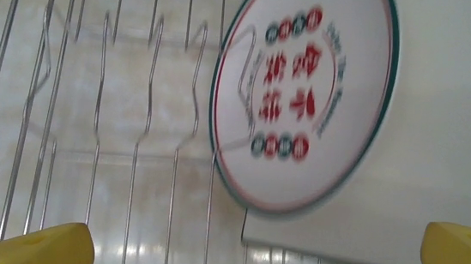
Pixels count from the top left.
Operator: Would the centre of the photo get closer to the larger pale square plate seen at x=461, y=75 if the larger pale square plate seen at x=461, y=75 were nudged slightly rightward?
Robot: no
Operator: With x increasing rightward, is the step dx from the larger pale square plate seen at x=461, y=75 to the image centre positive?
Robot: no
